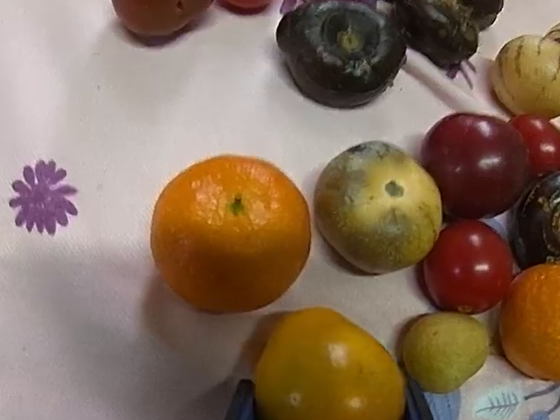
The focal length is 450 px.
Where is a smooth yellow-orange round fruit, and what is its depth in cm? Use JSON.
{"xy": [328, 394], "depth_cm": 10.1}
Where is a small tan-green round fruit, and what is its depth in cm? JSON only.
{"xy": [443, 348], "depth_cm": 13.3}
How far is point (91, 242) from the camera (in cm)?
12.8
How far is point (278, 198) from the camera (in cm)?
11.8
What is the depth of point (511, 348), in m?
0.14
